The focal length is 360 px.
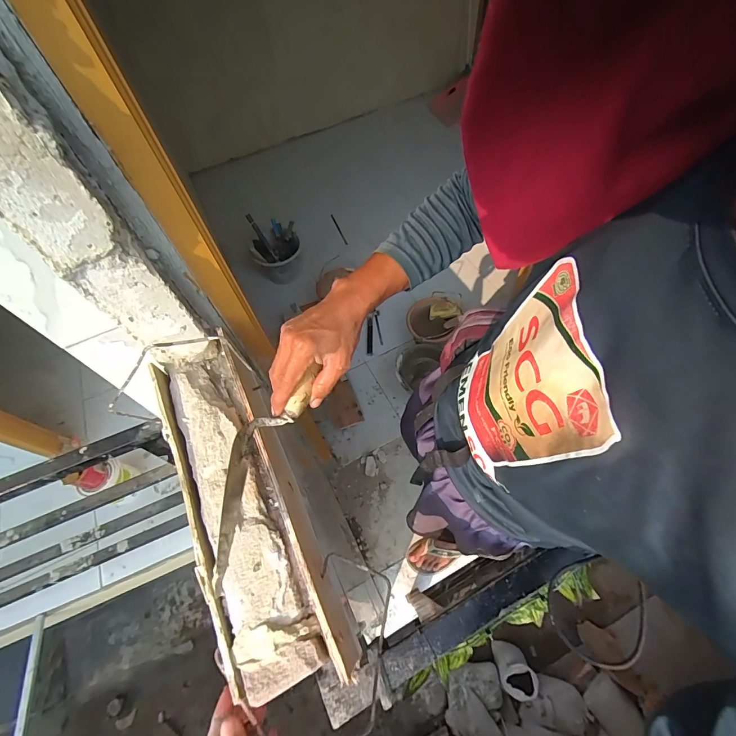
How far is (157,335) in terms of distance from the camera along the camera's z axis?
52.2cm

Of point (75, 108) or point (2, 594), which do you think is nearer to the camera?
point (75, 108)

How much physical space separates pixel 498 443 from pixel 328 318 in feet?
0.737

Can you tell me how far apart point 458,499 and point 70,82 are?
2.210 ft

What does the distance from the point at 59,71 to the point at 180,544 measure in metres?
1.672

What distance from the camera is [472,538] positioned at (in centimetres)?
59.1

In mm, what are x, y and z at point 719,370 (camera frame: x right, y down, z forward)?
(156, 1, 161)

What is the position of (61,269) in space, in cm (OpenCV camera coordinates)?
(-32.9, -10.5, 39.0)

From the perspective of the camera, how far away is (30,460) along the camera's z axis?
1577mm

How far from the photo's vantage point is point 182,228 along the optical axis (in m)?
0.473

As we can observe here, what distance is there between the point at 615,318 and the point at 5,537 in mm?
1407

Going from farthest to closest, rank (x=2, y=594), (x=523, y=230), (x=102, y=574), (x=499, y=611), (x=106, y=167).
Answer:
(x=102, y=574) > (x=2, y=594) > (x=499, y=611) > (x=106, y=167) > (x=523, y=230)

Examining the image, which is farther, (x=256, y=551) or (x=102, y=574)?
(x=102, y=574)

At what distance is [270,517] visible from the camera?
46.1 centimetres

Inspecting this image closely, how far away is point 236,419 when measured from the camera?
52.6 cm

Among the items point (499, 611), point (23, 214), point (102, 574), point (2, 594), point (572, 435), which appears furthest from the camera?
point (102, 574)

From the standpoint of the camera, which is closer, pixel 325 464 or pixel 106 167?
pixel 106 167

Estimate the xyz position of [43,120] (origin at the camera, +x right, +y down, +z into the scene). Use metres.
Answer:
(-0.274, -0.209, 0.307)

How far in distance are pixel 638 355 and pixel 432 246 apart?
0.298 metres

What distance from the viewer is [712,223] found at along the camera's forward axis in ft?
0.533

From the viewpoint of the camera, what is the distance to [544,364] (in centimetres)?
26.5

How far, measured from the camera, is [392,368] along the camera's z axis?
172.1 centimetres

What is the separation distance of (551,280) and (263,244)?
2.064m
